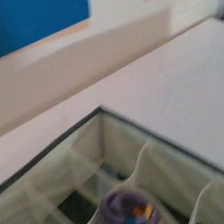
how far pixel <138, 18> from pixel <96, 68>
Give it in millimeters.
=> 125 millimeters
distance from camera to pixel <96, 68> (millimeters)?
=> 599 millimeters
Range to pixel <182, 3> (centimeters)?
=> 68.7 centimeters
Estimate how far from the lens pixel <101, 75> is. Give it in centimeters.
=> 61.8 centimeters
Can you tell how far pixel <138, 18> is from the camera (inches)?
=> 24.1 inches
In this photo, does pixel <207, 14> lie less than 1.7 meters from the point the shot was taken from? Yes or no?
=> yes
